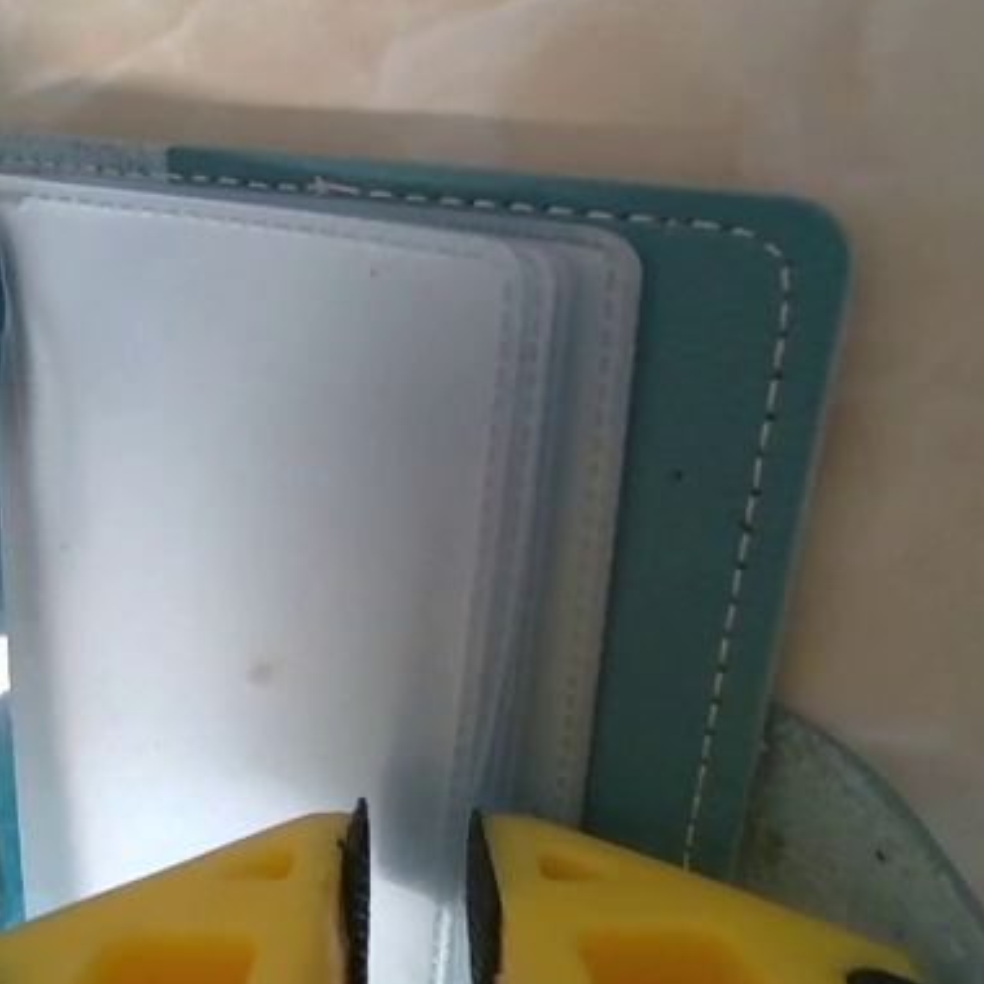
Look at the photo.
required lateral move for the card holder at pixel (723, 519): right
